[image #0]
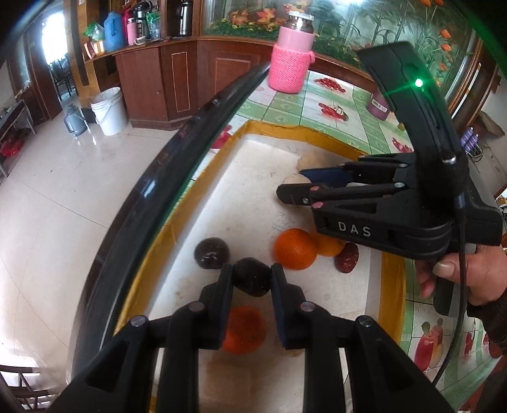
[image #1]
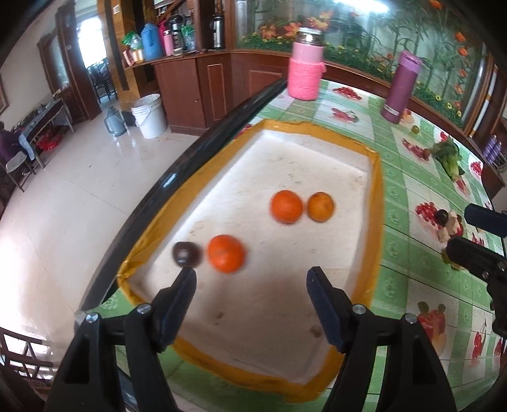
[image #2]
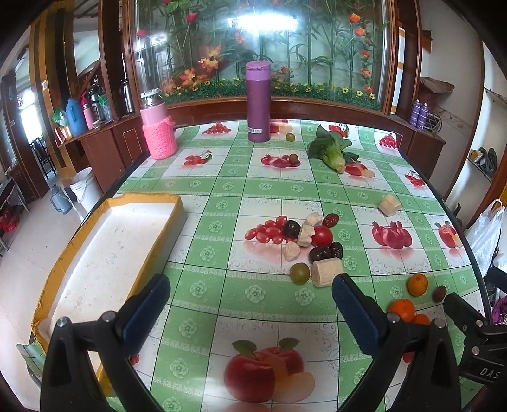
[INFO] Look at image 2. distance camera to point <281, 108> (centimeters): 108.4
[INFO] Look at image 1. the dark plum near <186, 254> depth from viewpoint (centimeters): 16.6
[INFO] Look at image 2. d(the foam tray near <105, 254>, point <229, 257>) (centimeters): 21.1
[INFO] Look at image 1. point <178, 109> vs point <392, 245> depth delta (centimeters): 116.0
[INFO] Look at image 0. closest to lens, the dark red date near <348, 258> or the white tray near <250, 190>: dark red date
